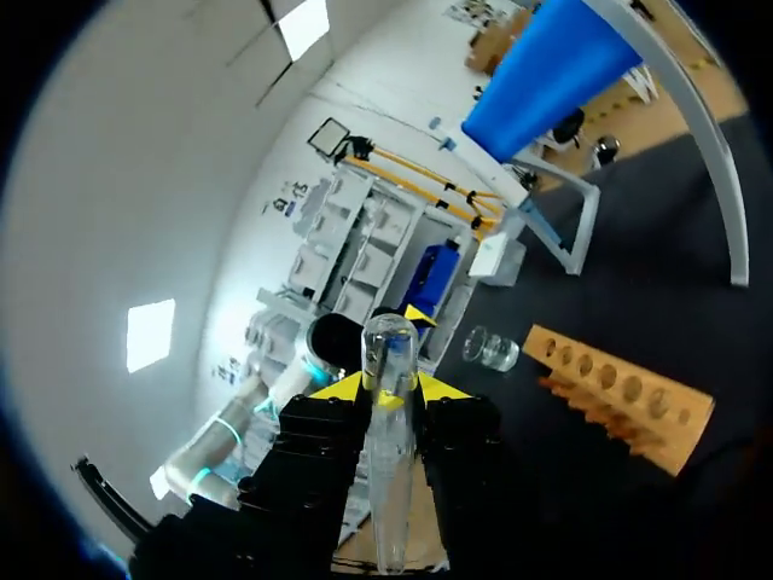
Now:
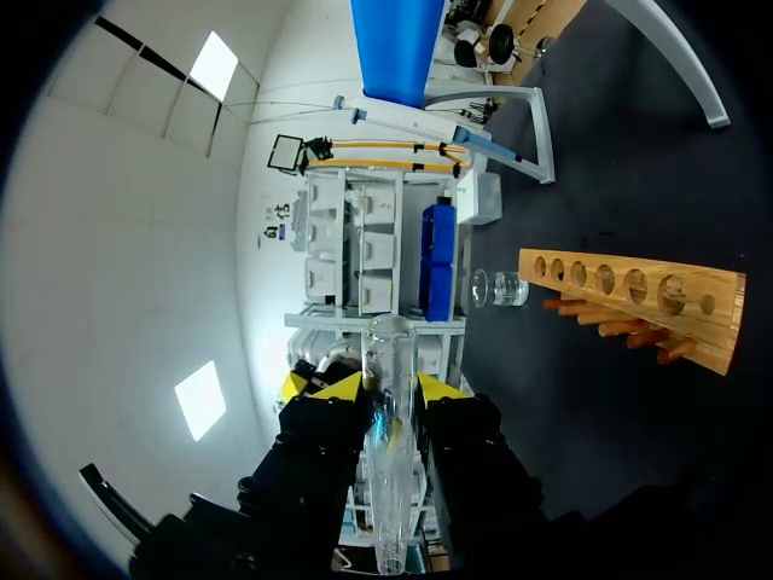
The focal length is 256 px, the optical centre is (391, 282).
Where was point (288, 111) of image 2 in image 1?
[346, 99]
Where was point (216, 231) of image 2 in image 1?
[231, 180]
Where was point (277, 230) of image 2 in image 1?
[286, 205]
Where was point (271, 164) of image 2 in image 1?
[311, 142]
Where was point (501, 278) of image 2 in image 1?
[497, 341]
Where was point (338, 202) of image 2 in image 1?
[355, 205]
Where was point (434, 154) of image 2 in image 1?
[461, 198]
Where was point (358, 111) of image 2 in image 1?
[449, 141]
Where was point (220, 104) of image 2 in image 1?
[291, 63]
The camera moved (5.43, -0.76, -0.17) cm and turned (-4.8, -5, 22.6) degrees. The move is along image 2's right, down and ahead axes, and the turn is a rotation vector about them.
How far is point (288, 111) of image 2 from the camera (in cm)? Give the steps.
In image 1: (346, 99)
Lens distortion: too large to triangulate
Depth ≈ 212.8 cm
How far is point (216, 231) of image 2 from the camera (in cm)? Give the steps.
In image 1: (231, 180)
Lens distortion: too large to triangulate
Depth ≈ 200.4 cm
